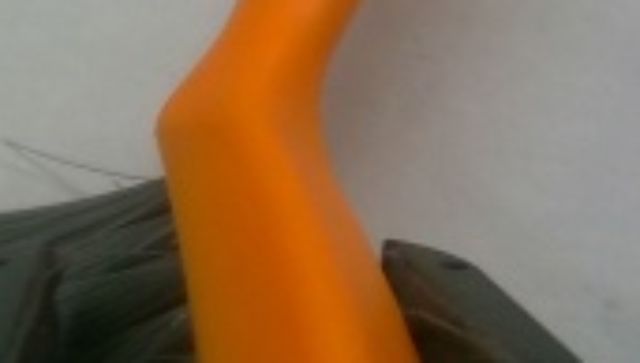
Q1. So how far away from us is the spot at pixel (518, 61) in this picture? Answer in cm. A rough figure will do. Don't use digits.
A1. Fifteen centimetres.

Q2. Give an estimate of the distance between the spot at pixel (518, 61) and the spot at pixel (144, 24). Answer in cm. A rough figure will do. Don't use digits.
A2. Seven centimetres.

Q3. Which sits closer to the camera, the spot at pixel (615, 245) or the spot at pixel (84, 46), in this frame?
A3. The spot at pixel (615, 245).

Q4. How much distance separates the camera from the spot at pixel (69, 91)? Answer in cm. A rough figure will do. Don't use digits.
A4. Sixteen centimetres.

